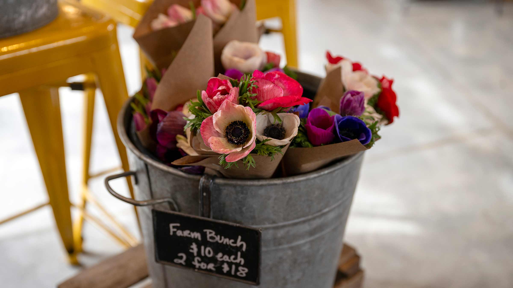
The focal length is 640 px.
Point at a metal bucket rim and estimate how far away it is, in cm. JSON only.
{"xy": [219, 179], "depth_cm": 75.1}
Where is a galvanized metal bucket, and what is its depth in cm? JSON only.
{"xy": [251, 203], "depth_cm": 76.9}
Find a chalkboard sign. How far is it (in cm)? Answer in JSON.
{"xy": [207, 245], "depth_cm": 80.0}
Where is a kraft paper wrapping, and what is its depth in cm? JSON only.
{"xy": [235, 171], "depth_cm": 75.5}
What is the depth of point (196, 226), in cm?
78.7
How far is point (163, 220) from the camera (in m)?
0.799
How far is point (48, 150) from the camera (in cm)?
116.7
